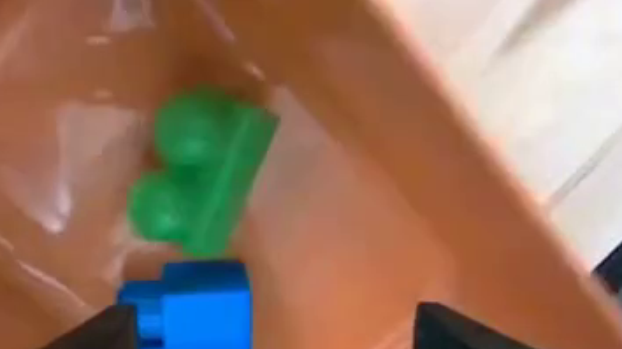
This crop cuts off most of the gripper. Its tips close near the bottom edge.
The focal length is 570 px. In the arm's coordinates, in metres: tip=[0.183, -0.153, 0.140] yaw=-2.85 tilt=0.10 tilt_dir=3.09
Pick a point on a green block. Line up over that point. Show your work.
Green block: pixel (215, 132)
Going straight down, the gripper lands at: (224, 163)
Gap right in the image ≈ -0.004 m
Gap up in the image ≈ 0.012 m
Image right, in the arm's axes = (cos(yaw), sin(yaw)) = (cos(-2.85), sin(-2.85)) = (-0.958, -0.287)
Image up, in the arm's axes = (-sin(yaw), cos(yaw)) = (0.287, -0.958)
Move = gap right × image right + gap up × image up = -0.004 × (-0.958, -0.287) + 0.012 × (0.287, -0.958) = (0.007, -0.010) m
New position = tip + move = (0.183, -0.153) + (0.007, -0.010) = (0.190, -0.163) m
Distance to move = √(0.007² + (-0.010)²) = 0.012 m
Already lined up (within 0.02 m)? 0.012 < 0.02, so yes
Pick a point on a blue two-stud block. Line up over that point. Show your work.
Blue two-stud block: pixel (195, 304)
Going straight down, the gripper lands at: (224, 163)
Gap right in the image ≈ -0.014 m
Gap up in the image ≈ -0.055 m
Image right, in the arm's axes = (cos(yaw), sin(yaw)) = (cos(-2.85), sin(-2.85)) = (-0.958, -0.287)
Image up, in the arm's axes = (-sin(yaw), cos(yaw)) = (0.287, -0.958)
Move = gap right × image right + gap up × image up = -0.014 × (-0.958, -0.287) + (-0.055) × (0.287, -0.958) = (-0.002, 0.057) m
New position = tip + move = (0.183, -0.153) + (-0.002, 0.057) = (0.181, -0.096) m
Distance to move = √((-0.002)² + 0.057²) = 0.057 m
Already lined up (within 0.02 m)? 0.057 ≥ 0.02, so no
